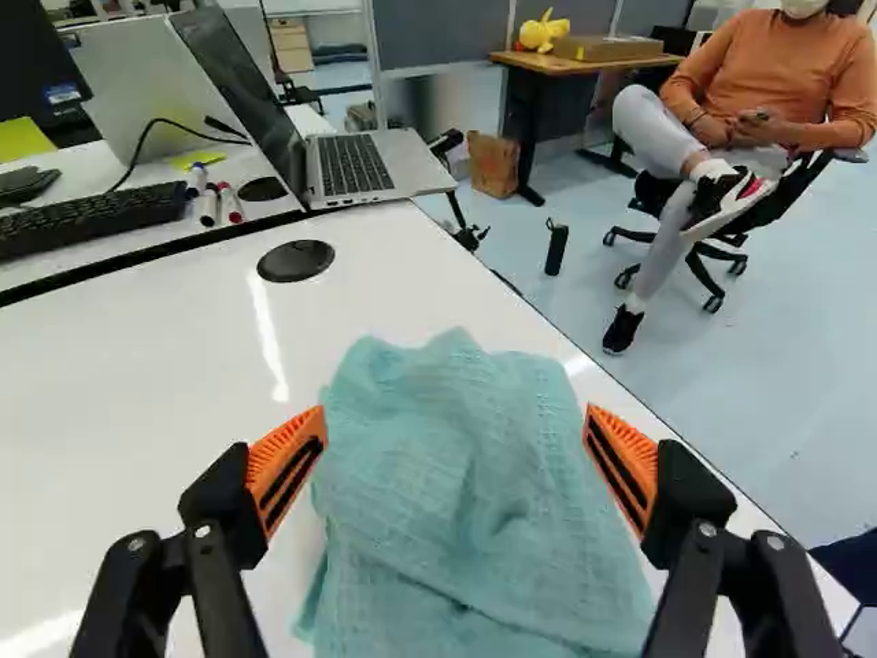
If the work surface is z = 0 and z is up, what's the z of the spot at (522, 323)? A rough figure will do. 0.00 meters
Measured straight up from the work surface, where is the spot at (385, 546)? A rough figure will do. 0.04 meters
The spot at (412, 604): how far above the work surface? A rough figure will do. 0.03 meters
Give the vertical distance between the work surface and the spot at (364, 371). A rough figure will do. 0.03 meters
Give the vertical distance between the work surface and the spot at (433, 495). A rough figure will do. 0.05 meters
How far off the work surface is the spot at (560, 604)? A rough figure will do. 0.04 meters
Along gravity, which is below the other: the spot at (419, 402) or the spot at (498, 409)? The spot at (419, 402)
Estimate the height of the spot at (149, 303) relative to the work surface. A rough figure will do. 0.00 meters
